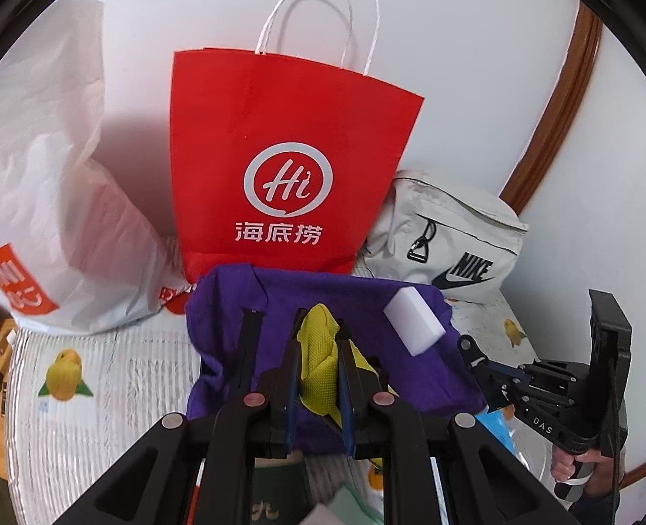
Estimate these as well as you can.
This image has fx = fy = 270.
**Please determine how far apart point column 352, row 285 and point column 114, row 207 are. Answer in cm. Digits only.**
29.7

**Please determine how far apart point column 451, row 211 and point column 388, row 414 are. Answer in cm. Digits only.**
36.0

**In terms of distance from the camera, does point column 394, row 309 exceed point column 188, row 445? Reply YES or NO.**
YES

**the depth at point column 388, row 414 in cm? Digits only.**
6.4

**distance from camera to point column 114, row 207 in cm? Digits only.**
18.2

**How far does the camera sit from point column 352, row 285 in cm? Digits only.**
35.7

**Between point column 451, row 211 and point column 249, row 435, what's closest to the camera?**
point column 249, row 435

